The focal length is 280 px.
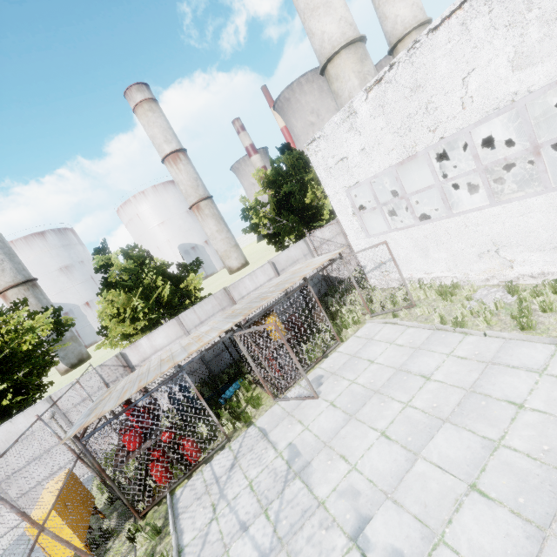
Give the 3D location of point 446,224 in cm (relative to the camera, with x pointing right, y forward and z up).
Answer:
(595, 984, 189)

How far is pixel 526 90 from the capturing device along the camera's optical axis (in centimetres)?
663

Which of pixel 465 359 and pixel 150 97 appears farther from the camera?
pixel 150 97

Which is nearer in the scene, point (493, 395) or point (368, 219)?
point (493, 395)

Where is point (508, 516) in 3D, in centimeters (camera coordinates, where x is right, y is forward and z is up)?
(344, 416, -356)

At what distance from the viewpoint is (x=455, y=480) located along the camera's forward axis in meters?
4.88

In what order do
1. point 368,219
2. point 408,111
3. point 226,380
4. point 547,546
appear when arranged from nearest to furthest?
point 547,546, point 408,111, point 226,380, point 368,219

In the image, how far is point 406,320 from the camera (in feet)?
33.9

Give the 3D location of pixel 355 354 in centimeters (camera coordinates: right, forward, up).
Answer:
(276, 999, -273)

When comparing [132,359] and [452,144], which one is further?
[452,144]

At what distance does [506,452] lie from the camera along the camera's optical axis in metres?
4.92

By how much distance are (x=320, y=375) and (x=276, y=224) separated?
474 inches

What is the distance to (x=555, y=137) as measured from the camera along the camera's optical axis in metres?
6.68

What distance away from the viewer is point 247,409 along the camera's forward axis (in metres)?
9.91

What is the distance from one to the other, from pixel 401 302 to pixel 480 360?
4894 millimetres

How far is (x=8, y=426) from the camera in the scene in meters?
10.9

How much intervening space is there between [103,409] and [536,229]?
1327cm

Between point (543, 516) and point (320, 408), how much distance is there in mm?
5063

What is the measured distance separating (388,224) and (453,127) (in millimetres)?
4274

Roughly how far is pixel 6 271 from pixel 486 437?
6351cm

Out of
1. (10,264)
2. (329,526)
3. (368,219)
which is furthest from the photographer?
(10,264)

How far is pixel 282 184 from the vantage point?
20.1 meters

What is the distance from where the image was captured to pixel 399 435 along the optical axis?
246 inches
